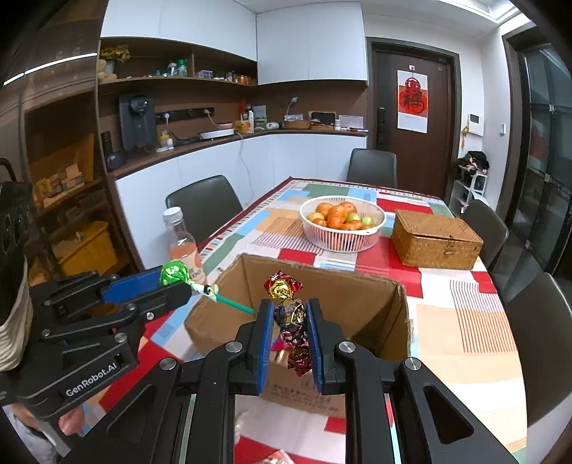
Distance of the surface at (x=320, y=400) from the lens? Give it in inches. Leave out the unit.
7.6
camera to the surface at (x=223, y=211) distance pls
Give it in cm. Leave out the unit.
98.5
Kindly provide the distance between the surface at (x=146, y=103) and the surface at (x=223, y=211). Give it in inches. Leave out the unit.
37.0
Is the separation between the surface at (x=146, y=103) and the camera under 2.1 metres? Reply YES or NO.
YES
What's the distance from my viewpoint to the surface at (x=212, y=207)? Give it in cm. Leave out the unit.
94.4
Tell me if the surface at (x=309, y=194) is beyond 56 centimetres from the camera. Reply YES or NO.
YES
